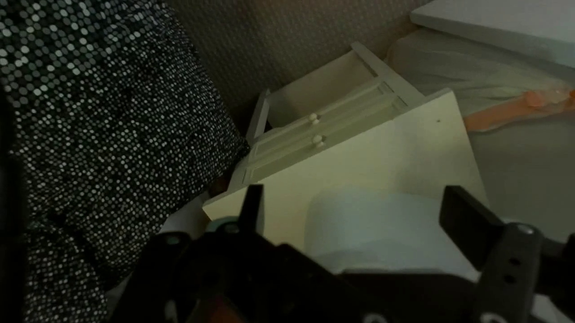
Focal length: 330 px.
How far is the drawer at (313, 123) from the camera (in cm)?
62.8
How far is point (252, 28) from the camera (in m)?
1.031
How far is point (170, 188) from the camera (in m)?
0.499
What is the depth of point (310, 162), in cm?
48.0
